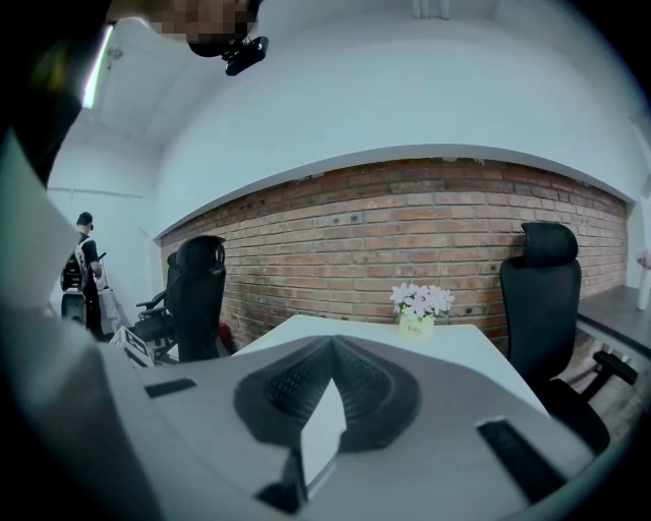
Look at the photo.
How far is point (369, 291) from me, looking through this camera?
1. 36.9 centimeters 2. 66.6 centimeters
2
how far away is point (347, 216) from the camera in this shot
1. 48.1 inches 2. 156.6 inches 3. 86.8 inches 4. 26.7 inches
4
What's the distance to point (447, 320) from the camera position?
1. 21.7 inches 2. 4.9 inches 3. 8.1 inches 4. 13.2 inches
1
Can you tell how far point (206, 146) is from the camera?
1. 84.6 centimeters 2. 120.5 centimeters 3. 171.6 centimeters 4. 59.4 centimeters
1
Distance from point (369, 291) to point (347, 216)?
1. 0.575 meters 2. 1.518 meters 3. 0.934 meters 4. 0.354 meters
4
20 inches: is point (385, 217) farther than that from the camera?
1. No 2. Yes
2
